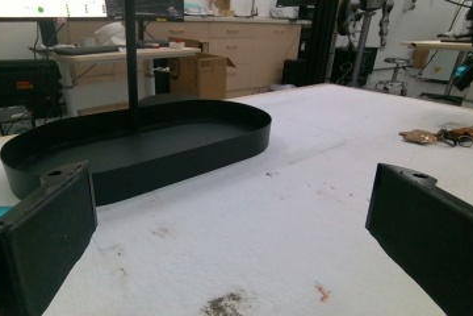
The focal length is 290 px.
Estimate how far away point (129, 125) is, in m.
0.374
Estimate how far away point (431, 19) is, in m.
3.354
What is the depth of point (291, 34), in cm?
350.2
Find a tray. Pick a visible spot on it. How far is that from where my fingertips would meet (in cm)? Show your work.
Where the fingertips would meet: at (228, 173), depth ≈ 11.2 cm
Tray: at (149, 148), depth ≈ 33.5 cm
Forward = object depth − fingertip depth = 33.5 − 11.2 = 22.3 cm
Right of the fingertips ≈ -7.2 cm
Down from the fingertips ≈ -1.7 cm
Distance = √(forward² + right² + down²) = √(22.3² + (-7.2)² + (-1.7)²) = 23.5 cm
